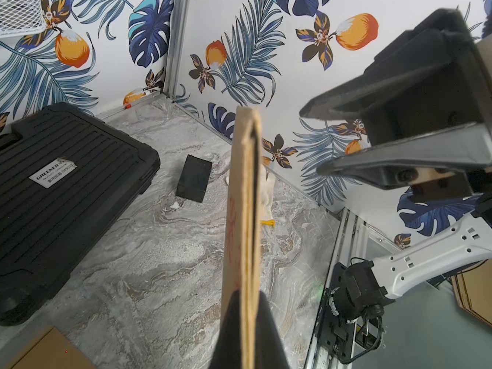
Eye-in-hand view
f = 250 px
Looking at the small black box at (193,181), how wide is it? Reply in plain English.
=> 2.7 inches, roughly.
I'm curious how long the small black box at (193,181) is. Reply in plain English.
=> Roughly 4.2 inches at its longest.
